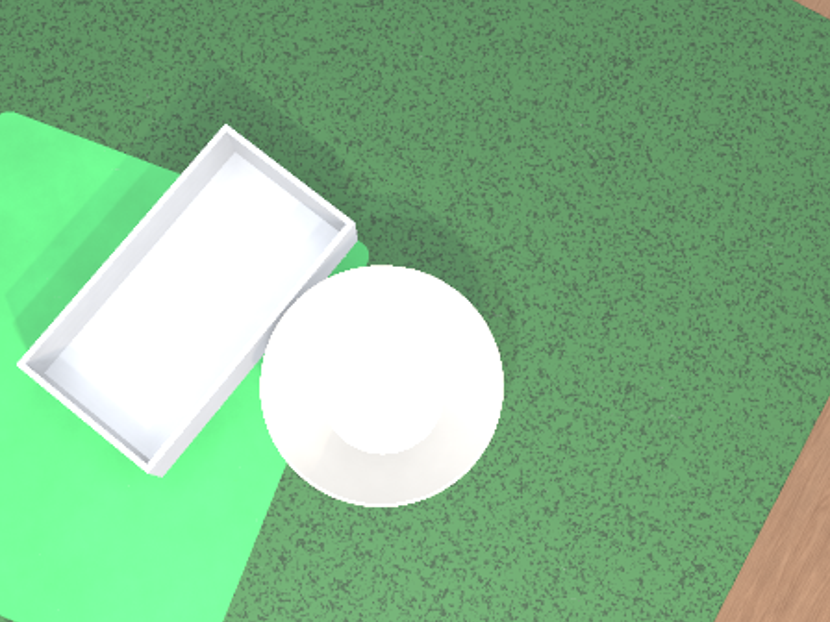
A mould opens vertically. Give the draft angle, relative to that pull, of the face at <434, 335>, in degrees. 39
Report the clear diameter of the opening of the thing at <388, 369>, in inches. 9.1
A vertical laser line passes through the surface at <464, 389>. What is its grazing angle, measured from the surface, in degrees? 39
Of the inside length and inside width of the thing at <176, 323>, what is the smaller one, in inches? 6.2
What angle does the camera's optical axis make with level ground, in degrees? 79
